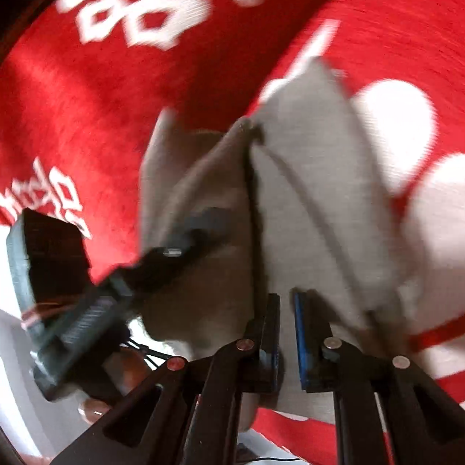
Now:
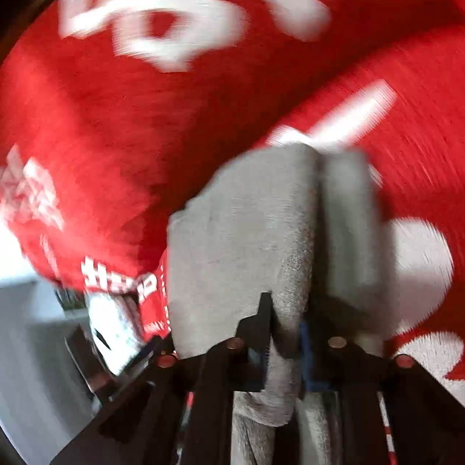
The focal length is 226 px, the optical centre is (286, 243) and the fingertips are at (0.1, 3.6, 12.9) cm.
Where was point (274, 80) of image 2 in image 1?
[250, 41]
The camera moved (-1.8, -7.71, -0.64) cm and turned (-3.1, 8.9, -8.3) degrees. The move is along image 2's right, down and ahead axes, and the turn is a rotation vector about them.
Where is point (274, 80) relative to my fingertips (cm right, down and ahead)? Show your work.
Match in image 1: (250, 41)
Lens distortion: too large to triangulate
Depth by eye ≈ 13.0 cm
Right of the camera ≈ -0.8 cm
Down from the camera ≈ -11.5 cm
Offset = (right, down, depth) − fingertips = (-0.8, -11.5, 13.0) − (0.1, 3.6, 12.9) = (-0.9, -15.1, 0.1) cm
If I closed now, would that point be between the fingertips? no
